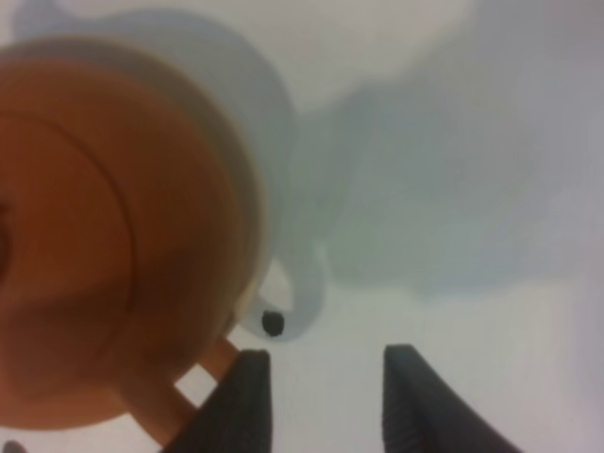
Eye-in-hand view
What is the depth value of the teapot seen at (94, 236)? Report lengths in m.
approx. 0.117 m

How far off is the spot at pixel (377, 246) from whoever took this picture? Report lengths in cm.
approx. 18.2 cm

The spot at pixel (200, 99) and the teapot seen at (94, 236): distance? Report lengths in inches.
approx. 2.7 in

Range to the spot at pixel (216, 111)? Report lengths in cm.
approx. 17.3 cm

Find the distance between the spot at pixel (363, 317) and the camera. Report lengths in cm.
approx. 18.5 cm

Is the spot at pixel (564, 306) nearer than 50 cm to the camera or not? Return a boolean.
true

